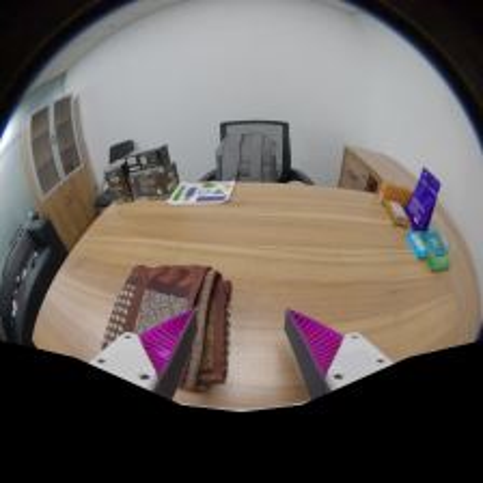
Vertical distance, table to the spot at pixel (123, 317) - 4 cm
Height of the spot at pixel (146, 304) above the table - 4 cm
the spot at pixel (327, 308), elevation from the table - 0 cm
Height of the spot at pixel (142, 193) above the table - 3 cm
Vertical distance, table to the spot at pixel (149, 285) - 5 cm
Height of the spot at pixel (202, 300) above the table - 5 cm
